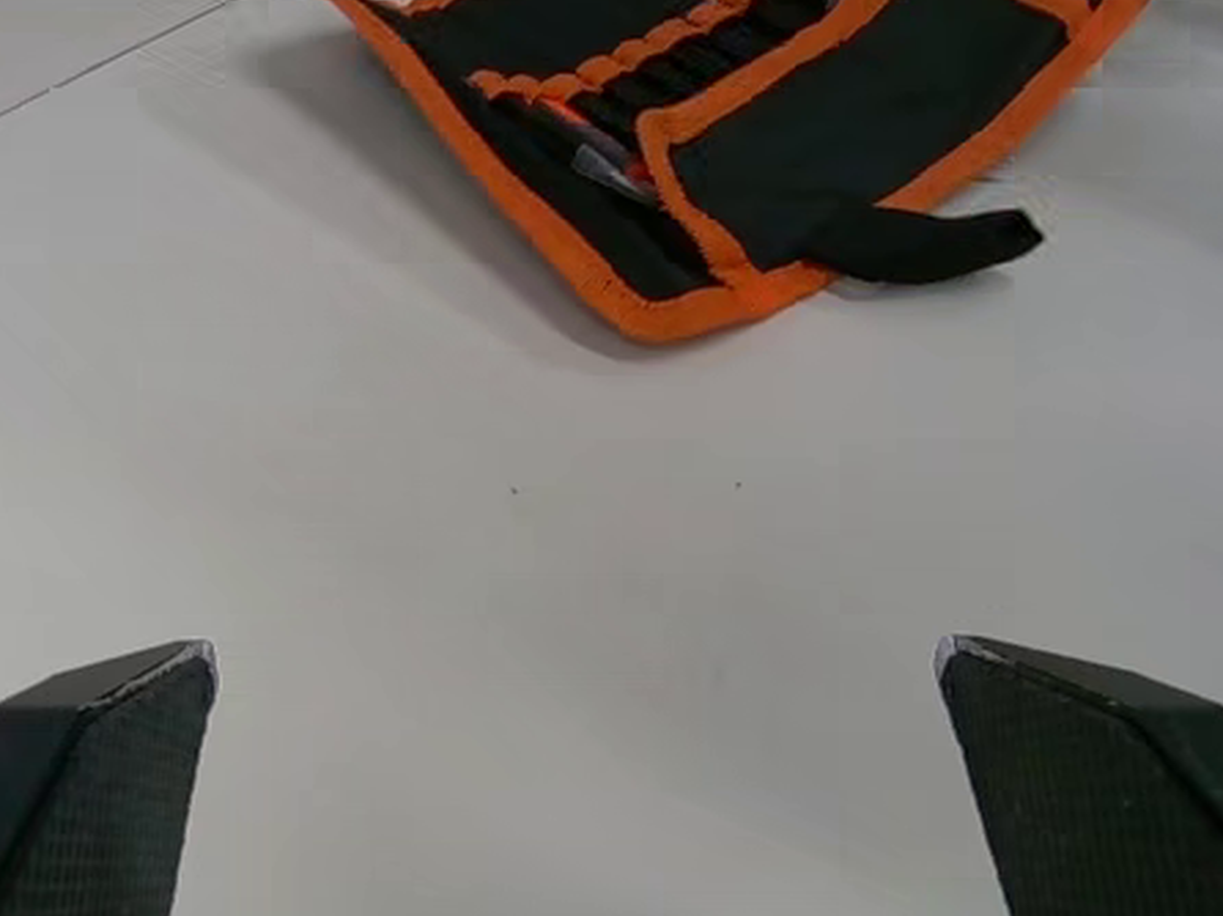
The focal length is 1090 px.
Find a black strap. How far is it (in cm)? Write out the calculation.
Location: (876, 242)
Endpoints: (807, 241), (1032, 249)
Span in the image = sqrt((1032 - 807)^2 + (249 - 241)^2) = 225 px
Actual span ≈ 5.3 cm
Depth = focal length * actual span / span in the image = 1090 * 5.3 / 225 = 25.7 cm
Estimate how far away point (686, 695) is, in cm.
18.0
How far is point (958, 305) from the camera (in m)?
0.255
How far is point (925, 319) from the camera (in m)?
0.251
